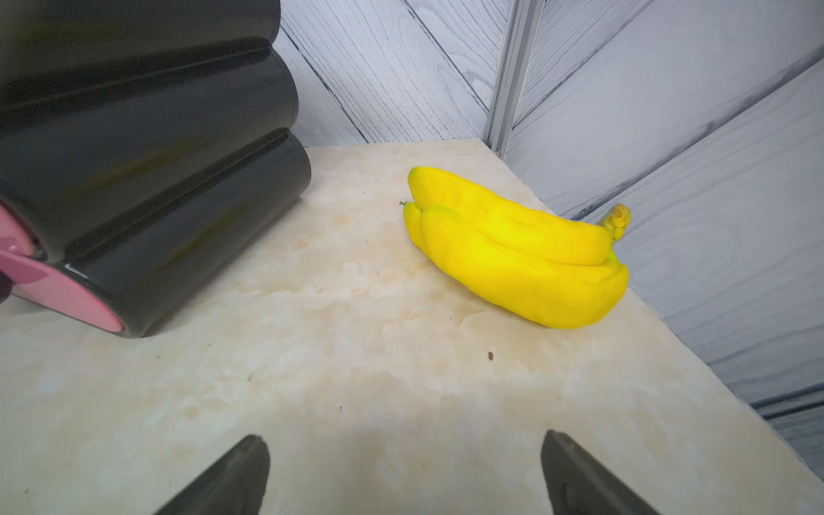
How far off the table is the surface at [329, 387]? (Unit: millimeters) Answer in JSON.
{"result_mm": 0}
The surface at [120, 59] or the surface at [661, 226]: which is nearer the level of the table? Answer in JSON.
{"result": "surface at [661, 226]"}
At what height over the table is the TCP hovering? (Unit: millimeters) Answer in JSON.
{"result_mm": 59}
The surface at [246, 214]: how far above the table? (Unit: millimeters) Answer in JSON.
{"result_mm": 29}
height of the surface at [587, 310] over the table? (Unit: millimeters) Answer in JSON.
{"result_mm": 31}
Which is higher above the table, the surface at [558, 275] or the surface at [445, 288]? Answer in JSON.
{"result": "surface at [558, 275]"}
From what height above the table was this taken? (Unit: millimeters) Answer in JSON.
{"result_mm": 162}
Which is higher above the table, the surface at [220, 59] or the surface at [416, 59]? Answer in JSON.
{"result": "surface at [220, 59]"}
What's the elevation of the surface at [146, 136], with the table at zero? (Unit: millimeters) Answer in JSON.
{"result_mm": 94}
